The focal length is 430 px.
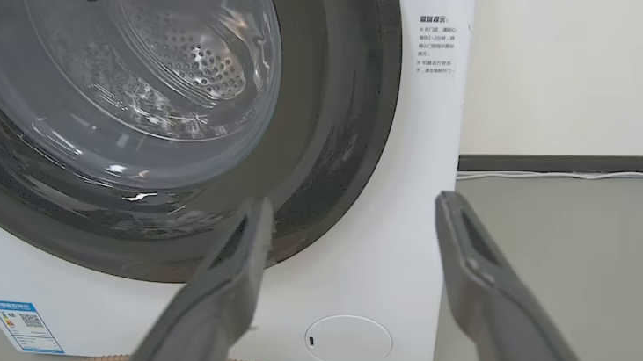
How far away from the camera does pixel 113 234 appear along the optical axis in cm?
46.1

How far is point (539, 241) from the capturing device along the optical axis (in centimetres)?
78.0

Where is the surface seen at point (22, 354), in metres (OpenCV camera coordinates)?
(-0.458, 0.266, 0.706)

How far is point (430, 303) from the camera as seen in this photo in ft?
1.668

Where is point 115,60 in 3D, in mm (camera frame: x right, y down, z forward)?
(-198, -116, 416)

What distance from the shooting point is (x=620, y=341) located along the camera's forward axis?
61.9cm

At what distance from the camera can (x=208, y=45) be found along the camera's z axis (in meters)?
0.396

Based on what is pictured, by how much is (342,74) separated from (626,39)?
2.203ft

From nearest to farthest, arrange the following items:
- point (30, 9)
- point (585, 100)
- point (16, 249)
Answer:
point (30, 9) → point (16, 249) → point (585, 100)

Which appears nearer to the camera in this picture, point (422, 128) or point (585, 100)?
point (422, 128)

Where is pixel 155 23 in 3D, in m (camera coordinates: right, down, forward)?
(-0.151, -0.143, 0.389)

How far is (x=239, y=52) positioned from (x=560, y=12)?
58.6 centimetres

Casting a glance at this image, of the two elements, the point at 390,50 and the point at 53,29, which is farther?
the point at 53,29

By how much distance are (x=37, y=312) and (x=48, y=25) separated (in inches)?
16.36

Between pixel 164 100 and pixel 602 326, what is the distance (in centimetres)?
67.9

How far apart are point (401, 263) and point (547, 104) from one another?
0.525m

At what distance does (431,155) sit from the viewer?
38.3cm

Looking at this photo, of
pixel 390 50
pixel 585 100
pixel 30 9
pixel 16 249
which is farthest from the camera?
pixel 585 100

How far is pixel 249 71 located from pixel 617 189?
0.823 meters

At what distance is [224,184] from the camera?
40.4 centimetres

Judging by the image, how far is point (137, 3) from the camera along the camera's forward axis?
0.377 meters

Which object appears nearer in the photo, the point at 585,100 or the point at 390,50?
the point at 390,50

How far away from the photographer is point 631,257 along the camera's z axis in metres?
0.729
